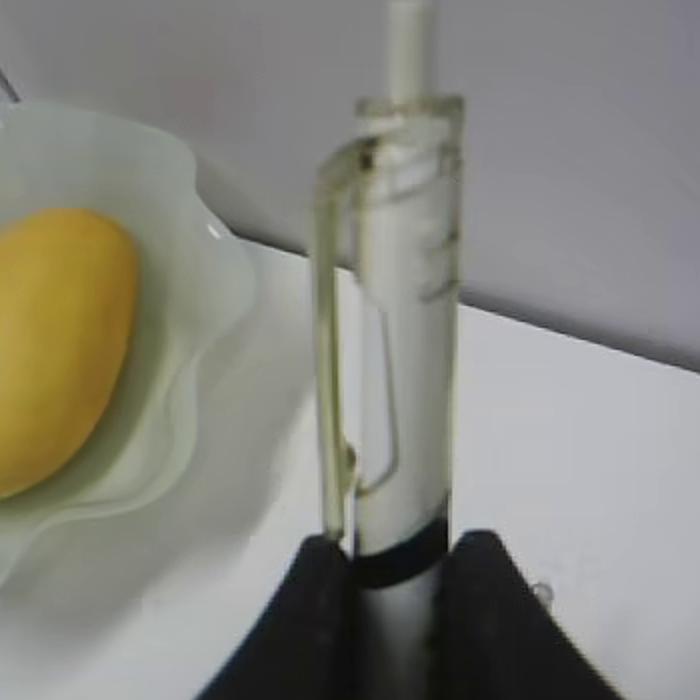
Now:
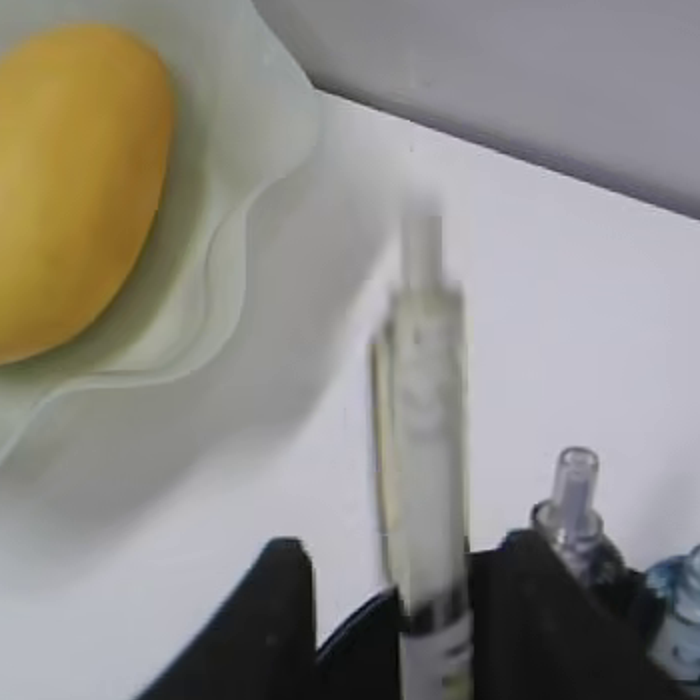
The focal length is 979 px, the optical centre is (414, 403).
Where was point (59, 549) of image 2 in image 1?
[48, 656]
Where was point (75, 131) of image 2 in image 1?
[53, 301]
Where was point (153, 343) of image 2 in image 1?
[124, 472]
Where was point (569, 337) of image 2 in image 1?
[472, 448]
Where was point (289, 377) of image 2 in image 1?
[240, 495]
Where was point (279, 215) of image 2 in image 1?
[228, 356]
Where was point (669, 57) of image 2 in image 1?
[532, 222]
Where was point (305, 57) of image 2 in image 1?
[246, 221]
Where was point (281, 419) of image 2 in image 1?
[234, 532]
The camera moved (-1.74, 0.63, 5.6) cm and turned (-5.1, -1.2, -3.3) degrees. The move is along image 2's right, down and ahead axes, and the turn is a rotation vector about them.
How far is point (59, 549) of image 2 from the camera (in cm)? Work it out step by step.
Same point in image 1: (48, 656)
Lens distortion: small
Without the rotation = (48, 656) rotated by (5.1, 1.2, 3.3) degrees = (66, 543)
Parallax in x = 66 - 59 = 7 px, too small to triangulate
Depth ≈ 26.9 cm
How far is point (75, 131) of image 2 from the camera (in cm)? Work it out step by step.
Same point in image 1: (53, 301)
Lens distortion: small
Without the rotation = (53, 301) rotated by (5.1, 1.2, 3.3) degrees = (80, 193)
Parallax in y = 193 - 131 = 62 px
Pixels from centre = 193 - 403 = -210 px
Depth = (focal length · move down - pixels from centre · move ahead) / parallax = (979 · 0.63 - (-210) · 5.6) / 62 = (616.77 - (-1176)) / 62 = 1792.77 / 62 = 28.9 cm
